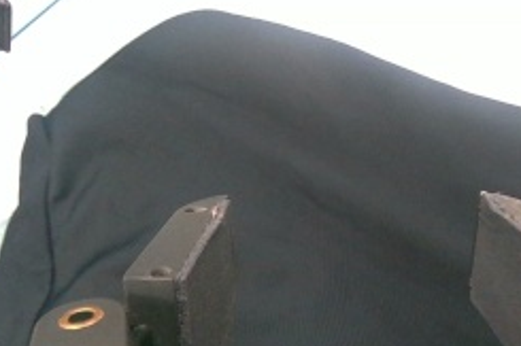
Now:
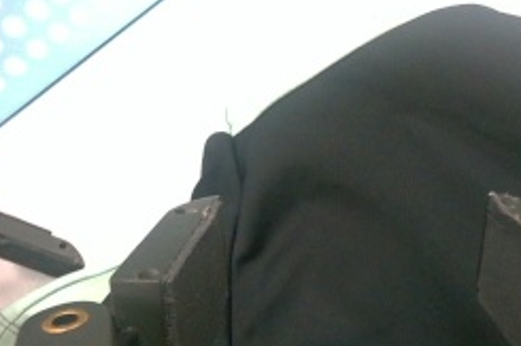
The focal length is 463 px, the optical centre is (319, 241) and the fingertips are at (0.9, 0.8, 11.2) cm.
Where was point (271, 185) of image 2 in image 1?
[73, 144]
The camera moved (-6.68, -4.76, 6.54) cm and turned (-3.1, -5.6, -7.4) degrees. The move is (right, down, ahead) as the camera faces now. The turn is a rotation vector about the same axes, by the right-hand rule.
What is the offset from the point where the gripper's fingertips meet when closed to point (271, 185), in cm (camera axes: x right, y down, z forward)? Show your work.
Same point in image 1: (73, 144)
Lens distortion: small
With the camera's turn undone = (73, 144) rotated by (3.1, 5.6, 7.4) degrees = (141, 95)
Disparity in x = 141 − 271 = -130 px
Pixels from centre = 141 − 319 = -178 px
Depth = (focal length × move right − pixels from centre × move ahead) ÷ disparity = (463 × (-6.68) − (-178) × 6.54) ÷ (-130) = (-3092.84 − (-1164.12)) ÷ (-130) = -1928.72 ÷ (-130) = 14.8 cm
Right of the camera = (x − centre x) × depth ÷ focal length = (271 − 319) × 14.8 ÷ 463 = -1.5 cm
Down from the camera = (y − centre y) × depth ÷ focal length = (185 − 241) × 14.8 ÷ 463 = -1.8 cm
From the fingertips = (right, down, depth) − fingertips = (-1.5, -1.8, 14.8) − (0.9, 0.8, 11.2) = (-2.4, -2.6, 3.6) cm
Between the fingers? no
